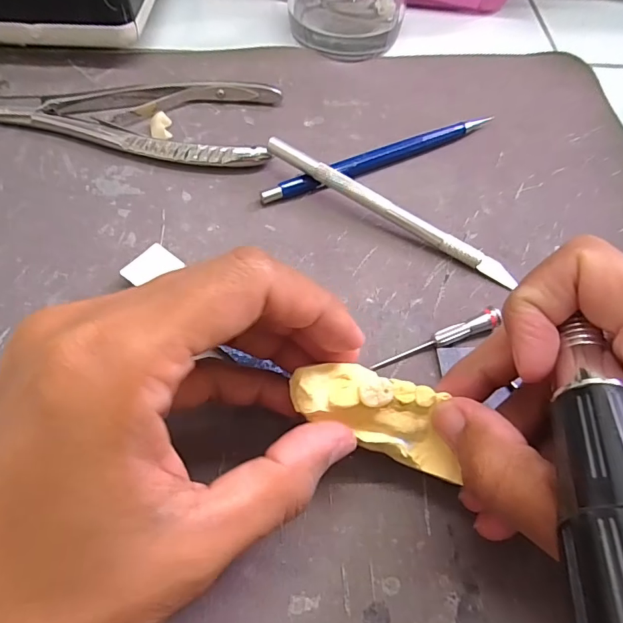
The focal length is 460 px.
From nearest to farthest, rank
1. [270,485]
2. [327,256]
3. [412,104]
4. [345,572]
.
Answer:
1. [270,485]
2. [345,572]
3. [327,256]
4. [412,104]

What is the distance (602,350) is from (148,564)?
0.127 metres

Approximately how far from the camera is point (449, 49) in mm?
308

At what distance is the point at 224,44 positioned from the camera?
0.885 ft

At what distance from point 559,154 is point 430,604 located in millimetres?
232

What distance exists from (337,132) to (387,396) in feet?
0.557

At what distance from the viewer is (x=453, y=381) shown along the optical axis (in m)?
0.157

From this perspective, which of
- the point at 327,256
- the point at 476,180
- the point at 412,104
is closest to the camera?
the point at 327,256

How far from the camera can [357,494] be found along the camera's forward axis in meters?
0.157

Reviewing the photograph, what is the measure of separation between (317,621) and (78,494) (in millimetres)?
88

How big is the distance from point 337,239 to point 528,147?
130mm

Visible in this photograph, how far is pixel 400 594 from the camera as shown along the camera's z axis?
0.470 ft

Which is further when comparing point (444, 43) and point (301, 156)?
point (444, 43)

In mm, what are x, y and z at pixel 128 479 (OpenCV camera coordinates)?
(-40, 37, 100)

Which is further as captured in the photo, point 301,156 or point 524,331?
point 301,156

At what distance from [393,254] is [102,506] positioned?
0.157m

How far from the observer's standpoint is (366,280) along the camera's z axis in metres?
0.205

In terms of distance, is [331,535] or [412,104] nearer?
[331,535]

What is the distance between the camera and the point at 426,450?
15.2cm

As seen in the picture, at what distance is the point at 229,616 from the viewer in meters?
0.139

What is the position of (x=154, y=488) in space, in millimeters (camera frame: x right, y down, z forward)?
(-37, 41, 107)

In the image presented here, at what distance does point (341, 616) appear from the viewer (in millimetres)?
140

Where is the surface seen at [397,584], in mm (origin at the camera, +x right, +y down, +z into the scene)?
(27, 87, 145)
